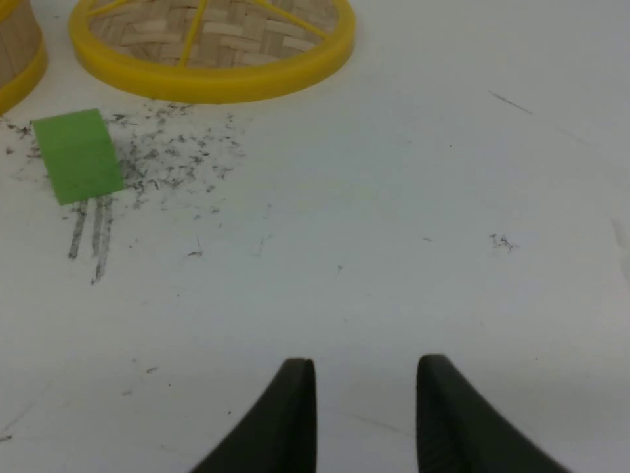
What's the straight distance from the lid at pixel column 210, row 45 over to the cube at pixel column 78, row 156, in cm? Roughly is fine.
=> 15
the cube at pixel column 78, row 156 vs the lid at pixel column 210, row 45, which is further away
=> lid
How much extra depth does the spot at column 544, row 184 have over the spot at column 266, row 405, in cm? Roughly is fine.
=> 26
